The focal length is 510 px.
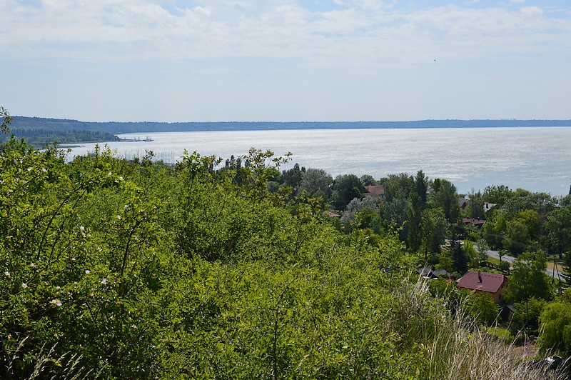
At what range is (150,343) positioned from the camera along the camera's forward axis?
13.8 feet

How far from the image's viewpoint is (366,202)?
73562 mm

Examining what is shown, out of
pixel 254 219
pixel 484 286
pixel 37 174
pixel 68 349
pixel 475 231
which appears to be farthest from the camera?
pixel 475 231

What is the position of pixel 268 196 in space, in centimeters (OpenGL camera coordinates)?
(-43, -17, -1265)

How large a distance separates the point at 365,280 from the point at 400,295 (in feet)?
4.36

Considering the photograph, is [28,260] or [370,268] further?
[370,268]

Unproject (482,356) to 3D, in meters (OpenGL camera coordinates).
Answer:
(2.18, -1.84, -5.69)

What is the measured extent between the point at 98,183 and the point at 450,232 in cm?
6421

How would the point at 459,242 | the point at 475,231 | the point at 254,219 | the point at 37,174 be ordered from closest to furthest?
the point at 37,174, the point at 254,219, the point at 459,242, the point at 475,231

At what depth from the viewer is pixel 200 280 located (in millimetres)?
5168

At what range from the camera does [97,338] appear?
13.4ft

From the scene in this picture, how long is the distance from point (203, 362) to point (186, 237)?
4.22 m

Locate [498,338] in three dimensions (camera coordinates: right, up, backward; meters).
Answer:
(2.78, -1.94, -6.71)

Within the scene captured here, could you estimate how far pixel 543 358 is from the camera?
6.35 m

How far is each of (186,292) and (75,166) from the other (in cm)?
931

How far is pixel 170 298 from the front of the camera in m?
4.76

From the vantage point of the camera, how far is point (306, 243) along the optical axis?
858cm

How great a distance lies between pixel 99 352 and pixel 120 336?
191 mm

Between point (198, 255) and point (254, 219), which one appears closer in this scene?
point (198, 255)

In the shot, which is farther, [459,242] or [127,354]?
[459,242]

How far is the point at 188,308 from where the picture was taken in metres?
4.61

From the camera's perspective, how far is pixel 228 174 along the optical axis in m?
12.8

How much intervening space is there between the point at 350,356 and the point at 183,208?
5.37 meters
